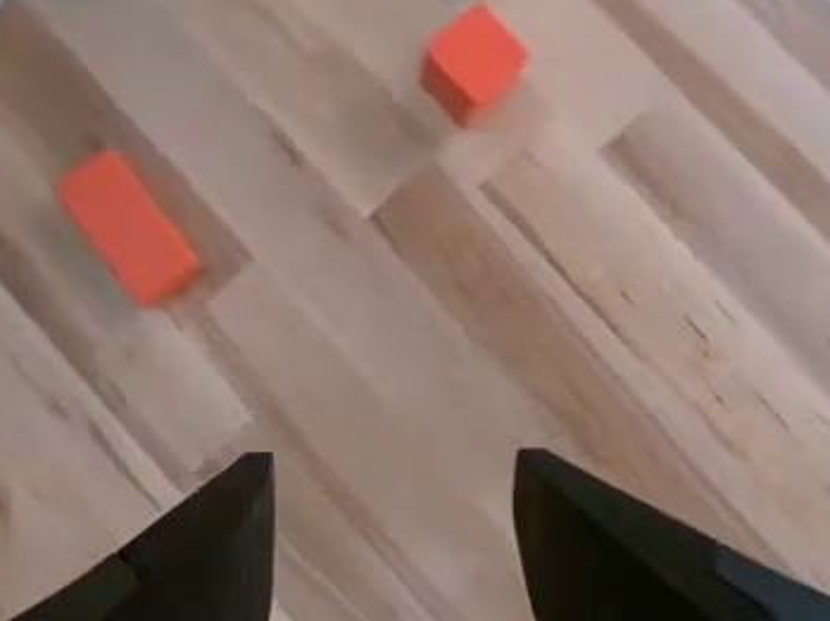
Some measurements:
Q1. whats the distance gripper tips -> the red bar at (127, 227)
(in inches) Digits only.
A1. 9.2

